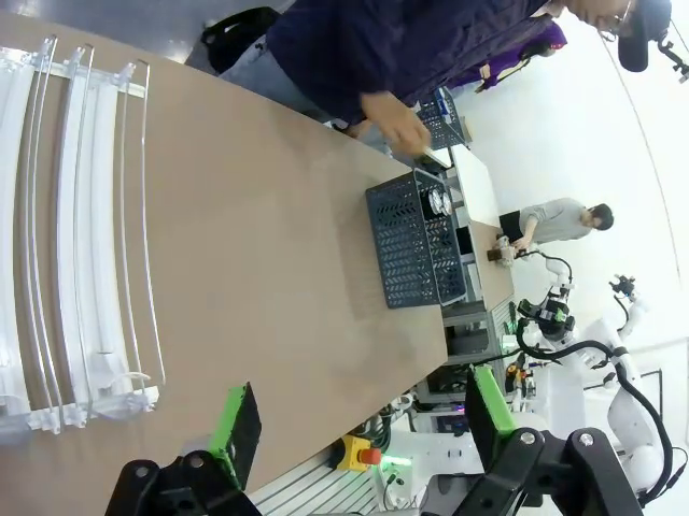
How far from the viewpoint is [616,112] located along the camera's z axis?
10.737 feet

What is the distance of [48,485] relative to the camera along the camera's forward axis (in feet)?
0.794

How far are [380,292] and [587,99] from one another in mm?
4131

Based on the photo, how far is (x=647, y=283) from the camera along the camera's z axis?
3.301 meters

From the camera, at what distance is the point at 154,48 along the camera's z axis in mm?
1364

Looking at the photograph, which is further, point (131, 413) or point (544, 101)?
point (544, 101)

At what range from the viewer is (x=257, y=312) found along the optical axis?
528 mm

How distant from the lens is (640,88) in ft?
10.059

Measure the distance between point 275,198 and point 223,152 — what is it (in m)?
0.117

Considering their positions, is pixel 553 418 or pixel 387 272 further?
pixel 553 418

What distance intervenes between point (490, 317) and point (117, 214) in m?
2.491

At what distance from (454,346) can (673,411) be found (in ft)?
9.802

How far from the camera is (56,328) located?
289 mm

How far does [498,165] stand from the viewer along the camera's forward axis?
4069mm

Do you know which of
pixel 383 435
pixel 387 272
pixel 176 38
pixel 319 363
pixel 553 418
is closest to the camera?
pixel 319 363

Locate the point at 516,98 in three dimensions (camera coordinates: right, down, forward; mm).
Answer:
(1878, -2054, 3860)

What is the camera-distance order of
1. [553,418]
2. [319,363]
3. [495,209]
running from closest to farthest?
1. [319,363]
2. [553,418]
3. [495,209]

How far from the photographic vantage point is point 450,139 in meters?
1.424

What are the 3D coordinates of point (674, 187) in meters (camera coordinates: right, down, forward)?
(3.403, -0.953, 3.024)

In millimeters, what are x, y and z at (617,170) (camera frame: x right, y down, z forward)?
(2818, -1142, 3360)

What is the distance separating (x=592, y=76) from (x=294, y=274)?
4492 millimetres

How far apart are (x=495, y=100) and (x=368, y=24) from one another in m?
4.140

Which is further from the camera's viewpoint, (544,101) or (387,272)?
(544,101)
